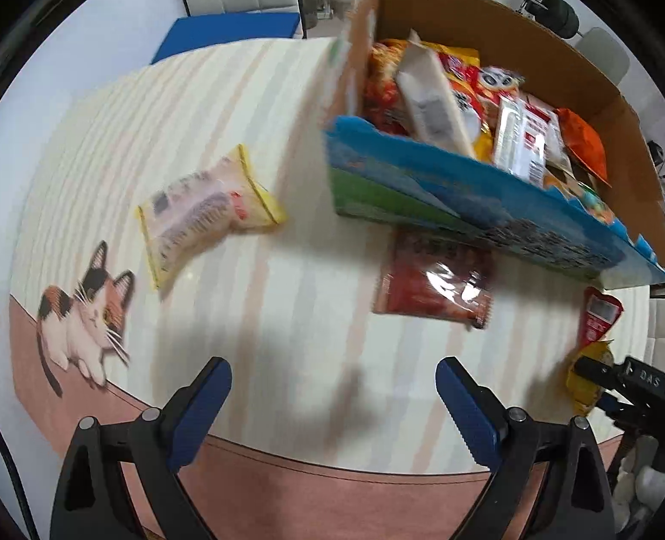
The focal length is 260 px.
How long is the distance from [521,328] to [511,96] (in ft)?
0.706

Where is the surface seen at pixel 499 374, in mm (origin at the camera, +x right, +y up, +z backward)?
(141, -86, -176)

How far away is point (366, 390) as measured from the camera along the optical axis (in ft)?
0.587

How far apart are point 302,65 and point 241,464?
41.1 cm

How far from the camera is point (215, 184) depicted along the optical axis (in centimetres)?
17.6

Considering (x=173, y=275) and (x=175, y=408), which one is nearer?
(x=175, y=408)

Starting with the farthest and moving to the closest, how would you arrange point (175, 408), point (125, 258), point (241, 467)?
point (125, 258) → point (241, 467) → point (175, 408)

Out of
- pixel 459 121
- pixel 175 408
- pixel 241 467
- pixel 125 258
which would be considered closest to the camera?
pixel 175 408

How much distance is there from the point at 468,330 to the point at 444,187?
122 millimetres

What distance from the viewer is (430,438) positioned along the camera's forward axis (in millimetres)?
170

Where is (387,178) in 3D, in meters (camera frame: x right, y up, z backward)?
(0.027, 0.045, -0.122)

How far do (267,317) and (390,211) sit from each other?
0.116 m

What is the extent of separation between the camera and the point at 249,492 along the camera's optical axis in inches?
6.60

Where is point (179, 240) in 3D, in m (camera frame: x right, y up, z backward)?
(-0.116, 0.024, -0.176)

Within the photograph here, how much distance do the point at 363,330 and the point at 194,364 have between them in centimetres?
14.2

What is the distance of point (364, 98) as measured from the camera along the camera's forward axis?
0.189 m

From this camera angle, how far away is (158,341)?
191mm

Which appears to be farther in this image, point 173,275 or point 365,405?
point 173,275

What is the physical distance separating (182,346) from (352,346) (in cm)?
14.2

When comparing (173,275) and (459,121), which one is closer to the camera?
(459,121)

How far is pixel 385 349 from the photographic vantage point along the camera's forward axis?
0.183 metres

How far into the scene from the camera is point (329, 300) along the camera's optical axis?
0.190m

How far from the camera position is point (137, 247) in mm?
205
